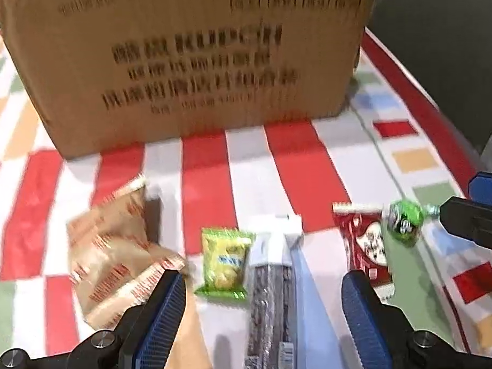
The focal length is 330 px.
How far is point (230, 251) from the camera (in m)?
0.184
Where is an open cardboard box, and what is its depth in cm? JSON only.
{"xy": [188, 43], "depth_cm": 17.6}
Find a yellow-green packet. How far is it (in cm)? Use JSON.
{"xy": [225, 262], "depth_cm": 17.7}
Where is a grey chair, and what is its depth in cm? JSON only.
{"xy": [454, 32], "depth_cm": 53.2}
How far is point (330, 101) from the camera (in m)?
0.248
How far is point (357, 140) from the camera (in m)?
0.257
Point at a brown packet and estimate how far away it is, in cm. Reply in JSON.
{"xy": [113, 257], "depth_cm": 15.2}
